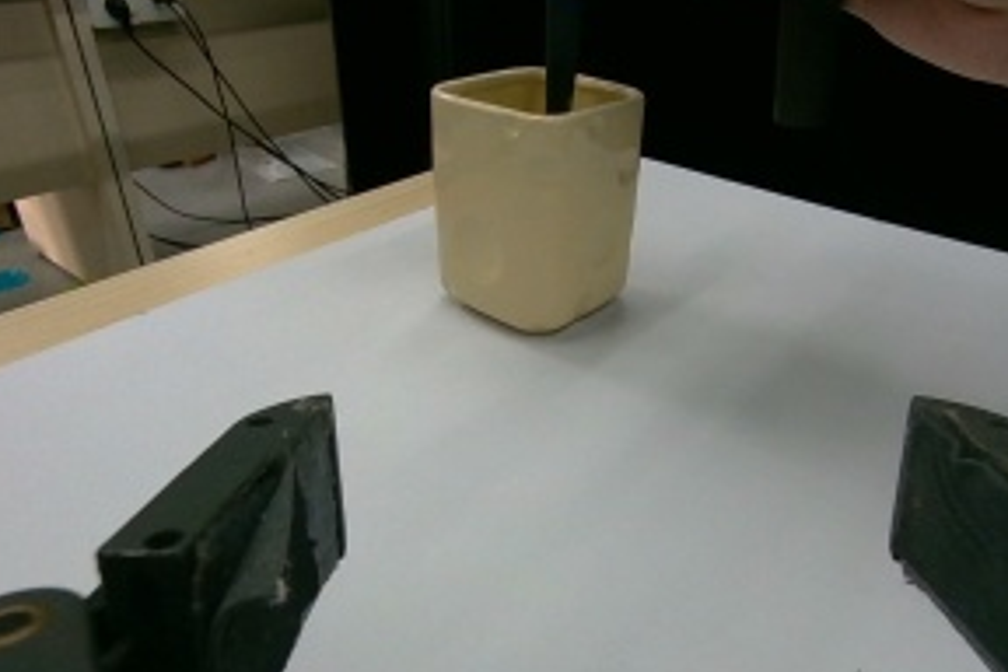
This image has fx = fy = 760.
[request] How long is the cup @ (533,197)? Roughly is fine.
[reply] 14 cm
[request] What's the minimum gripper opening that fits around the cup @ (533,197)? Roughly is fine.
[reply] 10 cm
